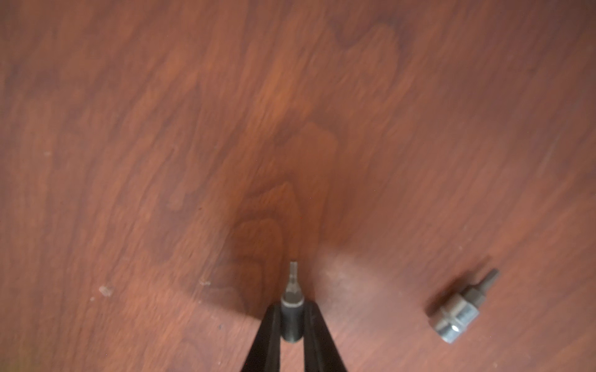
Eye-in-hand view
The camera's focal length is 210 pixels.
- Euclidean the table at 161,129–point 534,85 (inches): 5.1
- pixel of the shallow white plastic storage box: not in the image
- point 435,65 depth value (inches): 2.7
